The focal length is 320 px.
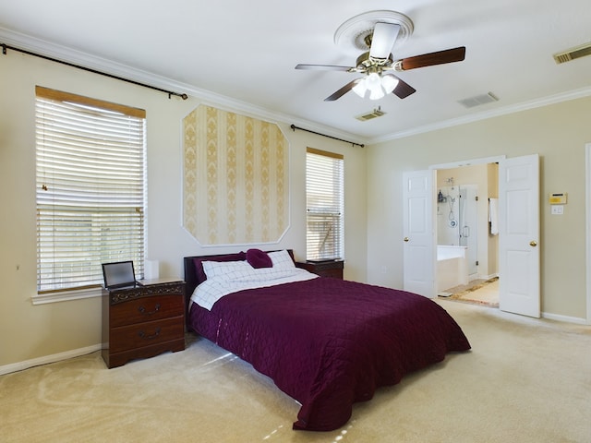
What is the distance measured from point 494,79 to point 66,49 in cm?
430

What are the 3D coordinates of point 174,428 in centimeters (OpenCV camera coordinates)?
(-72, 124, 193)

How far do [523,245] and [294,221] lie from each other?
10.1 ft

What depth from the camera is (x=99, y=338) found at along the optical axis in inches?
123

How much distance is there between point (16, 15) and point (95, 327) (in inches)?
106

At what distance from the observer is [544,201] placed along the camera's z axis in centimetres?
412

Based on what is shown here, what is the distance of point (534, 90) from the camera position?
3.84m

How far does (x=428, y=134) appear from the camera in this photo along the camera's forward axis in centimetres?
525

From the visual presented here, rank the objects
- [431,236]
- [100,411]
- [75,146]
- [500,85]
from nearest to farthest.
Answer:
[100,411]
[75,146]
[500,85]
[431,236]

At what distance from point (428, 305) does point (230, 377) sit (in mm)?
1812

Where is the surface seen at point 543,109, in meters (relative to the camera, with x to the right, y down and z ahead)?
(3.19, -1.44, 4.14)

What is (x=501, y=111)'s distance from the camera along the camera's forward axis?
4.44m

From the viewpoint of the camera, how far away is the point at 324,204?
5.33 meters

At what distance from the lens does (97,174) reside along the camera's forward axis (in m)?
3.16

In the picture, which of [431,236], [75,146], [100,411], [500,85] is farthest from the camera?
[431,236]

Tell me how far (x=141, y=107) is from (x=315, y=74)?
1872mm

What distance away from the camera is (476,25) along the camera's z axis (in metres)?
2.57

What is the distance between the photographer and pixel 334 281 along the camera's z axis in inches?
146

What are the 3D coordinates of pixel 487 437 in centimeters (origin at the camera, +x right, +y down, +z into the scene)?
(110, 124, 184)

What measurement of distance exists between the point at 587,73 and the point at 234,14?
3.69 m

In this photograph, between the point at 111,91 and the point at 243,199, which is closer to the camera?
the point at 111,91

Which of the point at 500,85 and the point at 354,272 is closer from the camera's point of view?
the point at 500,85

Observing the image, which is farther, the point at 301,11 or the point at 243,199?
the point at 243,199
